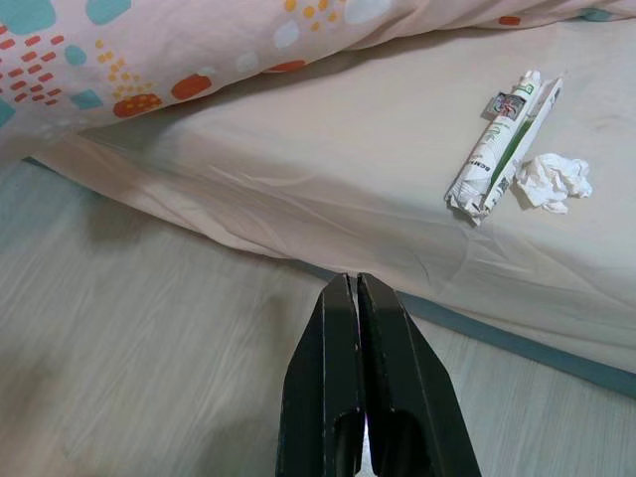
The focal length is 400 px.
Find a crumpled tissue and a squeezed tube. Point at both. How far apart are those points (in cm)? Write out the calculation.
Crumpled tissue: at (555, 181), depth ≈ 28.9 cm
Squeezed tube: at (502, 139), depth ≈ 30.2 cm
Gap across the image ≈ 4.7 cm
Depth gap = 30.2 - 28.9 = 1.3 cm
Total distance = sqrt(gap across the image^2 + depth gap^2) = sqrt(4.7^2 + 1.3^2) = 4.9 cm
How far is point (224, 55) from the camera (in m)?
0.292
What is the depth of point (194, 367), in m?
0.690
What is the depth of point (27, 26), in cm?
25.0
